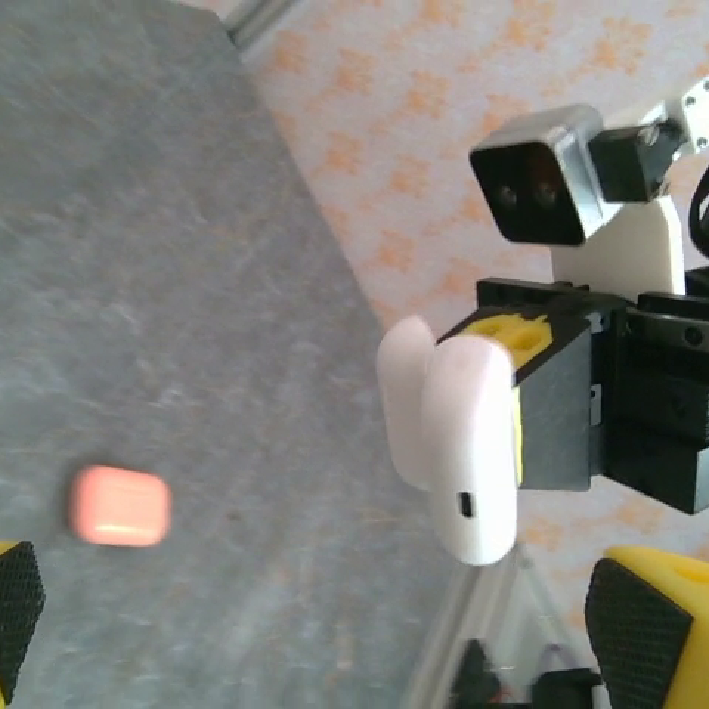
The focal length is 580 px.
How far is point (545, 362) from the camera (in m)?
0.179
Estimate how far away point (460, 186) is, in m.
0.680
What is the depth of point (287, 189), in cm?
66.5
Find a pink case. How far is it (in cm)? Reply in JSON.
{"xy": [118, 507], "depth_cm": 34.1}
